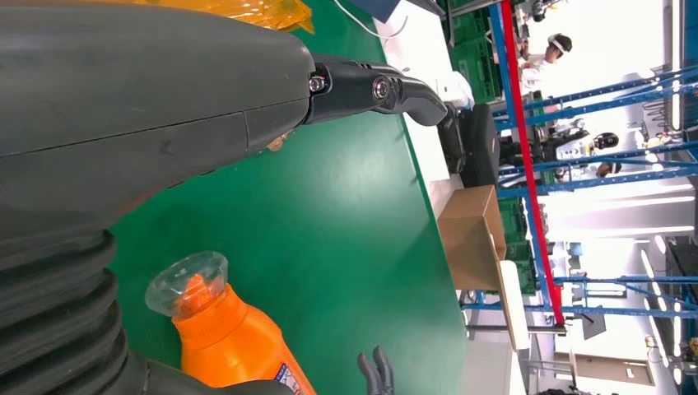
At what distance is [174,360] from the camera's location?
0.29 metres
